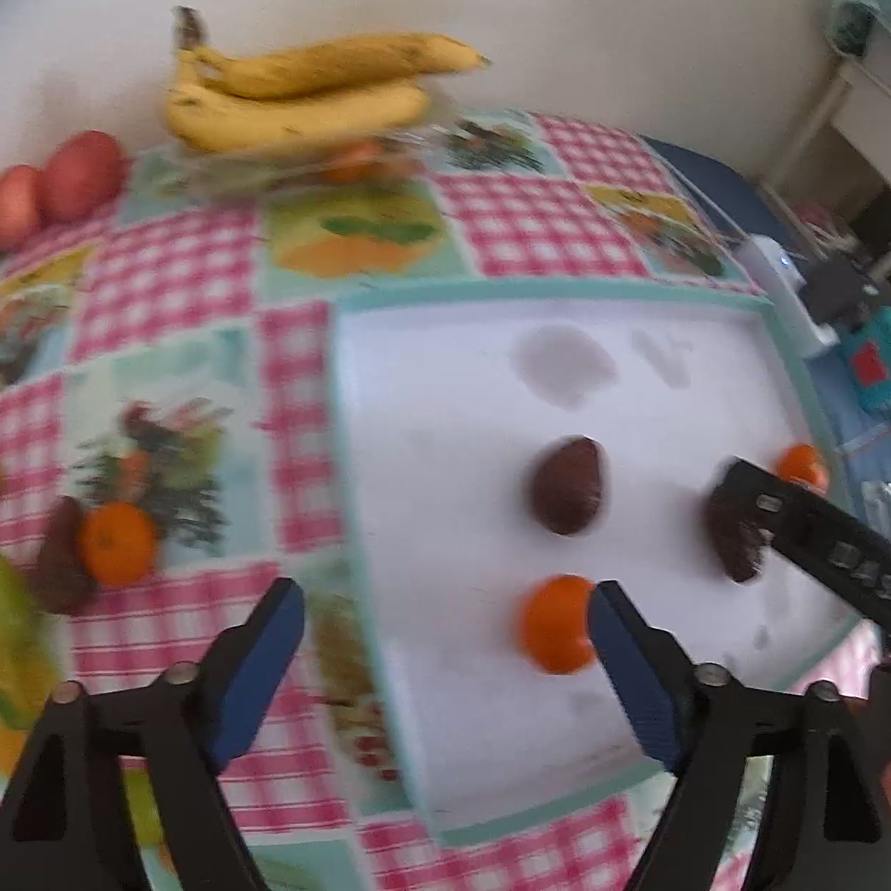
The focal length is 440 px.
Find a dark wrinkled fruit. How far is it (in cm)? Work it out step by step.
Position in the image: (568, 474)
Edges: (565, 441), (565, 535)
Size in the image = 535 - 441 = 94 px
Actual size ≈ 3.9 cm
Distance = focal length × actual size / size in the image = 440 × 3.9 / 94 = 18.3 cm
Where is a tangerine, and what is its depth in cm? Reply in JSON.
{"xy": [551, 621], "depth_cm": 14.9}
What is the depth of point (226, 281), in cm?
21.0
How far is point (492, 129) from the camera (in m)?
0.306
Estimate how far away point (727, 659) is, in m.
0.182
